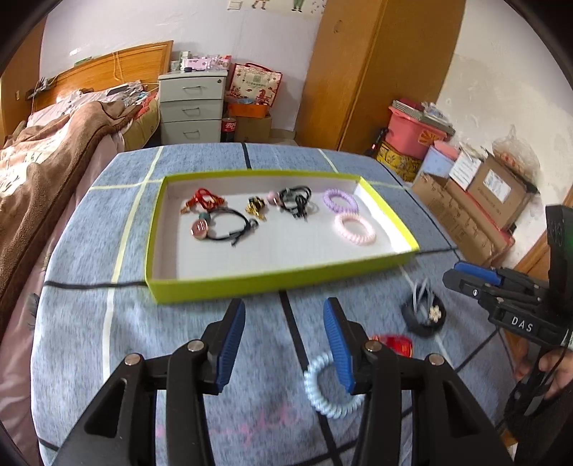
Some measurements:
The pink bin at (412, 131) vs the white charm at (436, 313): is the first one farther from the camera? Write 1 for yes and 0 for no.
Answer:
1
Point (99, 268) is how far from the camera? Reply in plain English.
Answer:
Along the camera's viewing axis, point (99, 268) is 6.3 in out.
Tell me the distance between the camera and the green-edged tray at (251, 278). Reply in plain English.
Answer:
The camera's distance to the green-edged tray at (251, 278) comes out to 6.3 in.
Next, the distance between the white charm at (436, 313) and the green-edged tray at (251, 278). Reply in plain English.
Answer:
A straight line from the white charm at (436, 313) to the green-edged tray at (251, 278) would be 7.8 in long.
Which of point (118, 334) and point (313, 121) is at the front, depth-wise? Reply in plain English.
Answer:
Of point (118, 334) and point (313, 121), the shallower in depth is point (118, 334).
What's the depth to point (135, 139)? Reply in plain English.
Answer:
Measured from the camera, point (135, 139) is 30.0 in away.
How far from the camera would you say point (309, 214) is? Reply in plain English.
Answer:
From the viewpoint of this photo, point (309, 214) is 10.6 in away.
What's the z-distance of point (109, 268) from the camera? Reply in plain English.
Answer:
In this image, the depth of point (109, 268) is roughly 6.4 in.
